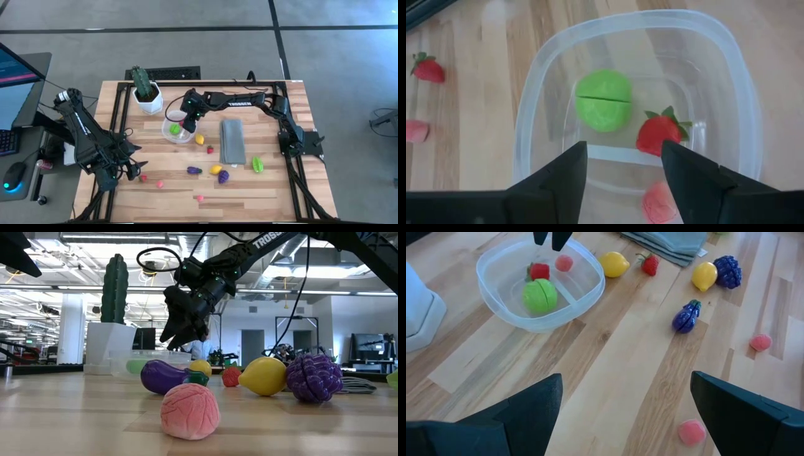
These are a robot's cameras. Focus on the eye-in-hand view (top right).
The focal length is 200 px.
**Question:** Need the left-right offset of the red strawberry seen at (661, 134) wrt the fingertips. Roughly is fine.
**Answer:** It's 3 cm to the right.

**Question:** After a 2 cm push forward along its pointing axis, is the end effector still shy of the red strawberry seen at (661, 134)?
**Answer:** yes

